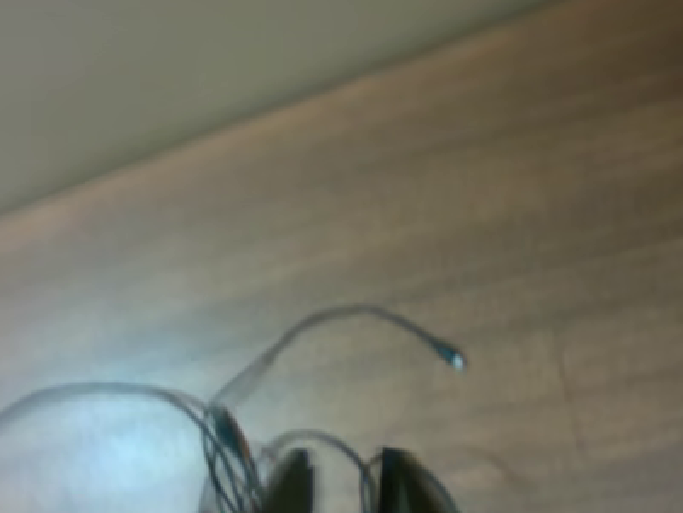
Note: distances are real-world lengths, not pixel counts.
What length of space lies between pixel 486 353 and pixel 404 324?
0.069 m

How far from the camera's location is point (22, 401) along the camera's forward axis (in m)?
0.543

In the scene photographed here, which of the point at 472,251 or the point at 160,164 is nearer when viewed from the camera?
the point at 472,251

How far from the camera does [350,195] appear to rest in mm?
509

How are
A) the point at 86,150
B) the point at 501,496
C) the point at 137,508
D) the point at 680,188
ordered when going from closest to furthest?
the point at 501,496
the point at 680,188
the point at 137,508
the point at 86,150

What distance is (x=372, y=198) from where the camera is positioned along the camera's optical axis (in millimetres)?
500

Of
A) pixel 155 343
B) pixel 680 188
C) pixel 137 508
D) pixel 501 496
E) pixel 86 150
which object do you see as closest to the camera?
pixel 501 496

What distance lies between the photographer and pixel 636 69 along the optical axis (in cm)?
46.6

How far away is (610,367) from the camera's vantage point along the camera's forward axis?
1.303ft

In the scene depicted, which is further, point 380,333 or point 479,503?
point 380,333

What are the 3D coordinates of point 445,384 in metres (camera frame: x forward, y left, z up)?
(0.428, -0.082, -0.100)

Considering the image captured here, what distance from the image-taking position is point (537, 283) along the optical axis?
43.3 cm

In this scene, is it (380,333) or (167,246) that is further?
(167,246)

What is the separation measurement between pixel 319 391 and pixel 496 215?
208mm

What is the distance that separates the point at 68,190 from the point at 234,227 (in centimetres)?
21.9

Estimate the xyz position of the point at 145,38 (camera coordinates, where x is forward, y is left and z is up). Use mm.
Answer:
(470, 164, 183)

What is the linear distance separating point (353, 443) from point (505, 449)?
116 mm

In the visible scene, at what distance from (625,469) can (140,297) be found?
0.441 meters

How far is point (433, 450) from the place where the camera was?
1.362 ft

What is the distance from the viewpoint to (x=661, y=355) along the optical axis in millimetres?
390

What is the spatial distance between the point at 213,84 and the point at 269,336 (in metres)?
0.247

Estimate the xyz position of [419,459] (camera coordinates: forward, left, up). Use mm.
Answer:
(416, -60, -155)

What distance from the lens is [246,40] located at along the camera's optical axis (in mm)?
493
